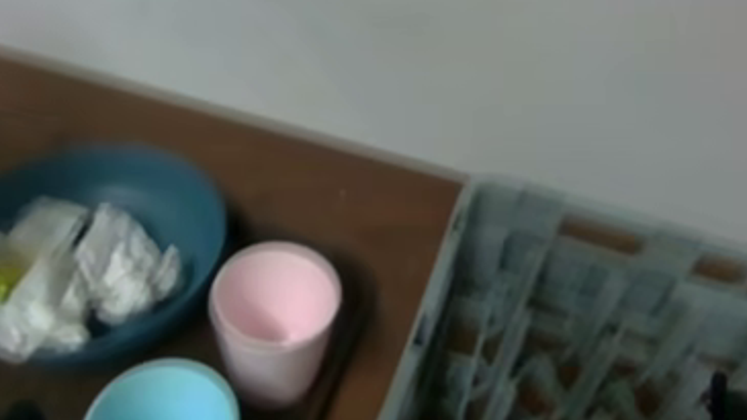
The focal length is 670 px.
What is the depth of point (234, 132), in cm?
64.7
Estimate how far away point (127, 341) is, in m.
0.41
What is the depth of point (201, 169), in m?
0.60
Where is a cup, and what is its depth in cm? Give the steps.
Location: (275, 294)
Endpoints: (243, 397), (291, 245)
Span in pixels = sqrt((291 - 243)^2 + (397 - 245)^2) = 159 px
Actual span: about 10.5 cm
Depth = focal length * actual span / span in pixels = 670 * 10.5 / 159 = 44.2 cm
